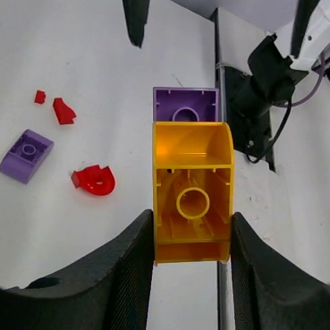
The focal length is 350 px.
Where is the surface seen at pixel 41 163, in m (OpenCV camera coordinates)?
(-0.144, -0.002, 0.431)

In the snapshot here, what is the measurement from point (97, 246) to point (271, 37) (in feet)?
1.268

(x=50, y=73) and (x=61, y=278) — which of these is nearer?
(x=61, y=278)

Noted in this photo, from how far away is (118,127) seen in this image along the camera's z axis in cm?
50.7

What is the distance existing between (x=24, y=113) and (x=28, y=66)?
0.078 metres

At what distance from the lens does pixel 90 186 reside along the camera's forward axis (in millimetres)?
426

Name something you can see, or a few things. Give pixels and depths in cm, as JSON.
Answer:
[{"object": "purple brick", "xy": [185, 103], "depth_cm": 16.9}, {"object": "orange brick", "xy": [190, 190], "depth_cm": 13.9}]

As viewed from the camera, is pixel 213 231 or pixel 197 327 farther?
pixel 197 327

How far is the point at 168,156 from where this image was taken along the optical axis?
14.6 centimetres

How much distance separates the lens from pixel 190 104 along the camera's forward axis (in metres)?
0.169

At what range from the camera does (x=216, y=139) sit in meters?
0.150

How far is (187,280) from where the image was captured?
1.413ft

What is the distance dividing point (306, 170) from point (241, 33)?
13.39 inches

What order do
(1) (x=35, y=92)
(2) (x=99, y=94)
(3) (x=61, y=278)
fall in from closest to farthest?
1. (3) (x=61, y=278)
2. (1) (x=35, y=92)
3. (2) (x=99, y=94)

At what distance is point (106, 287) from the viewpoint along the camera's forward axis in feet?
0.254

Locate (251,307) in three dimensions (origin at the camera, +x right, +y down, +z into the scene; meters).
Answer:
(0.019, 0.031, 0.072)

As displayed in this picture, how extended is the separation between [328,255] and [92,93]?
464 millimetres

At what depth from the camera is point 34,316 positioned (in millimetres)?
48
